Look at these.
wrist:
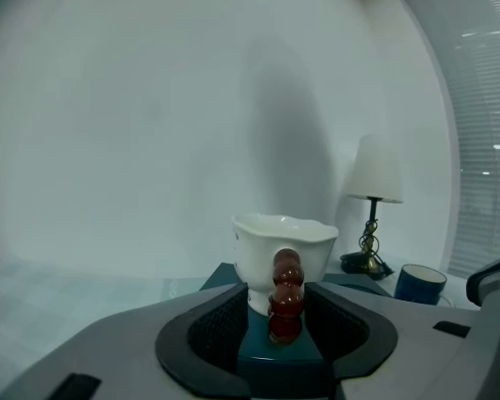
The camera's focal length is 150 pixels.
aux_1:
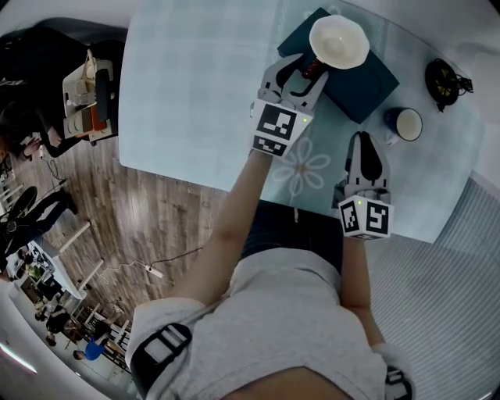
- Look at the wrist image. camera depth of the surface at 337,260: 41.4 cm
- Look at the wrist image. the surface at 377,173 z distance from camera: 29.0 cm
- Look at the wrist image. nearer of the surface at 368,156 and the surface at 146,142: the surface at 146,142
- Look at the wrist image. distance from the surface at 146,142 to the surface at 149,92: 10.1 cm
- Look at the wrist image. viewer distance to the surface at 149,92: 24.6 cm
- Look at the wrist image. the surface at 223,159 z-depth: 30.2 cm
